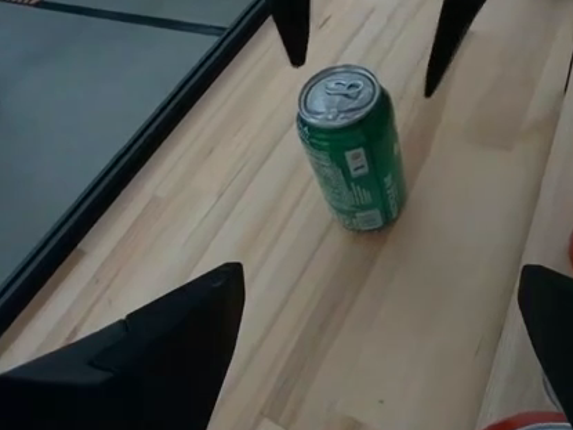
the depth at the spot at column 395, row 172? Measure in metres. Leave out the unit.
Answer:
0.317
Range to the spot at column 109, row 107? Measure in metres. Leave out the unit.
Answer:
2.061
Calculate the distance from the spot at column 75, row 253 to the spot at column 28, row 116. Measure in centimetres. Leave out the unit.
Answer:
207.4
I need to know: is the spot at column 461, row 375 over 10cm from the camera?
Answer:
yep
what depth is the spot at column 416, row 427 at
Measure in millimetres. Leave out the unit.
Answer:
272
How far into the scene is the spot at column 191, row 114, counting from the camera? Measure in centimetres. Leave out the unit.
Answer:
51.4
